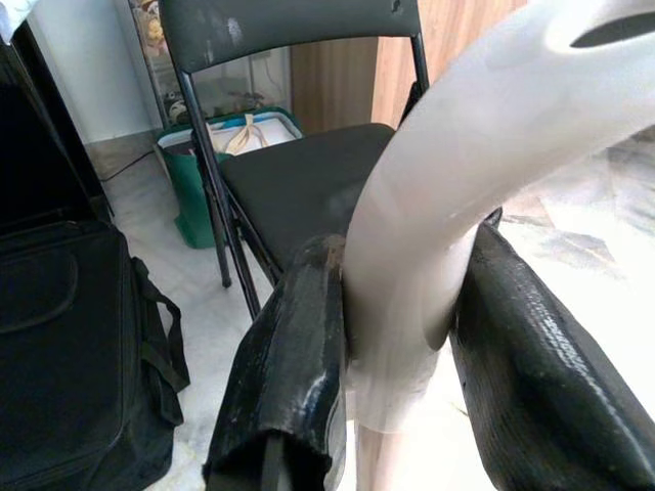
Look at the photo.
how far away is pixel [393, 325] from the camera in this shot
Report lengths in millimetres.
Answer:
73
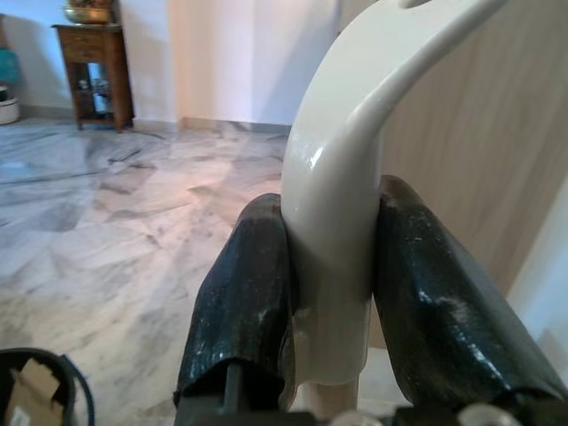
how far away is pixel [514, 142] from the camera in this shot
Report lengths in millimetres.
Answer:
739
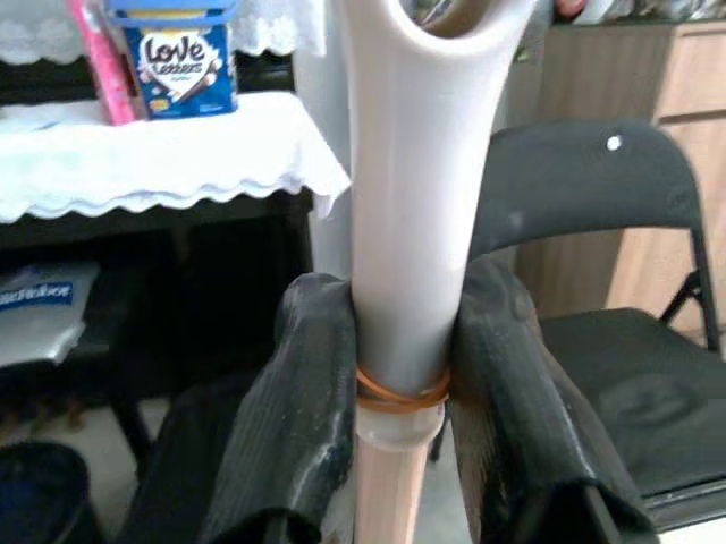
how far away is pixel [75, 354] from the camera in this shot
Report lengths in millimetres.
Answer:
713
